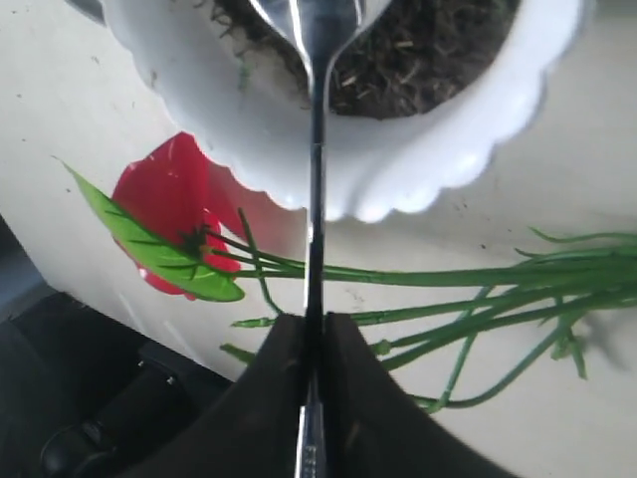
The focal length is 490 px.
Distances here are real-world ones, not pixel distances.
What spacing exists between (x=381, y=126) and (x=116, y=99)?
27.3 centimetres

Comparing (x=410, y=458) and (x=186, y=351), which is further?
(x=186, y=351)

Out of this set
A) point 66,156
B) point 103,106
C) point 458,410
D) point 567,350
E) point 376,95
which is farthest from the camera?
point 66,156

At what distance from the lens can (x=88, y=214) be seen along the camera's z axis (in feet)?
1.715

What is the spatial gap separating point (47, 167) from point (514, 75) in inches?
21.86

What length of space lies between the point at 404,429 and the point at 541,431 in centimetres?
20.2

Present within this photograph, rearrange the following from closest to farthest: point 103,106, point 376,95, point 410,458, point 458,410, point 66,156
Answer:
point 410,458, point 376,95, point 458,410, point 103,106, point 66,156

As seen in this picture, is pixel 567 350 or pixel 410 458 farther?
pixel 567 350

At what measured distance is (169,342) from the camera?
0.583 meters

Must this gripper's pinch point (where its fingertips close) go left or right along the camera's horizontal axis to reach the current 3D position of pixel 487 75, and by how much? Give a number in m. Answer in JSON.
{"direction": "right", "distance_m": 0.033}

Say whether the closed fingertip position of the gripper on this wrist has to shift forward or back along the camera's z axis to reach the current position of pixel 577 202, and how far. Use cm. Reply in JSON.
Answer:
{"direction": "forward", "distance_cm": 4.3}

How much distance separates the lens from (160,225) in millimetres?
233

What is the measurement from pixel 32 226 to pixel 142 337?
10.02 inches

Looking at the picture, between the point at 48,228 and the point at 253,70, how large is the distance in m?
0.639

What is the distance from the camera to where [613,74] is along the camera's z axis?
0.137 metres

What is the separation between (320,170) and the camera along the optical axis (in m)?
0.103

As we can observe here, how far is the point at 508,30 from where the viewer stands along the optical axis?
3.74 inches

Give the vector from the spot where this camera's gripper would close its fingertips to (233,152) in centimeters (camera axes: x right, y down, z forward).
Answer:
(-2.2, -5.0, 1.4)

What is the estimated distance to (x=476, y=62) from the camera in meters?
0.103

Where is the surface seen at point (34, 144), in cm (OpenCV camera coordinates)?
(-29.5, -7.6, 51.7)

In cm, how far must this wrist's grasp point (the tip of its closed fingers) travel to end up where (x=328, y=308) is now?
18.5

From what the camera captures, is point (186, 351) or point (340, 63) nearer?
point (340, 63)

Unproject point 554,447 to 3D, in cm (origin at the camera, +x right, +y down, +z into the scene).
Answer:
(11.2, 10.9, 23.4)

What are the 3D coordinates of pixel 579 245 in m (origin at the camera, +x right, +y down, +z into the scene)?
(0.088, 0.009, 0.166)

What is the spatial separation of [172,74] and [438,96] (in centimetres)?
7.3

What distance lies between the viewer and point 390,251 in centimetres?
23.8

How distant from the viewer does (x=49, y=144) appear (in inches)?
19.12
